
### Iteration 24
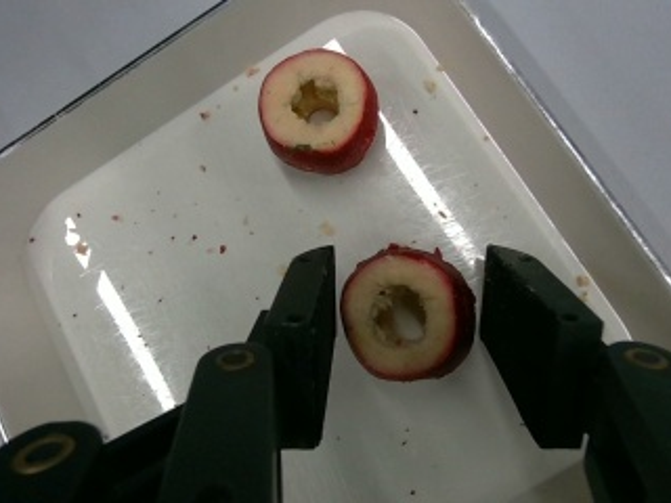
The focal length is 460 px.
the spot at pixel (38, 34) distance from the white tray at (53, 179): 5 centimeters
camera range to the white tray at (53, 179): 14 centimeters
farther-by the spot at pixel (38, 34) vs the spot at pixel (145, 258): 2 centimeters
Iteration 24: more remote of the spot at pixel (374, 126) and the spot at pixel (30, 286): the spot at pixel (30, 286)
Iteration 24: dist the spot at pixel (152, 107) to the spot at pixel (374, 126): 7 centimeters

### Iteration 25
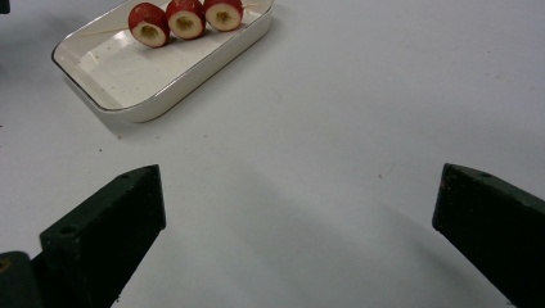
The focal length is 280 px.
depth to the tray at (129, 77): 21 centimeters
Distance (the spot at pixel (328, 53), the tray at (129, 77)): 15 centimeters
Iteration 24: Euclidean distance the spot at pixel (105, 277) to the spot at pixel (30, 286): 2 centimeters
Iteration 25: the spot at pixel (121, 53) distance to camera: 24 centimeters
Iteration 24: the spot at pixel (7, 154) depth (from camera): 13 centimeters
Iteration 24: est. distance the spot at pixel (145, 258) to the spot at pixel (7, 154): 4 centimeters
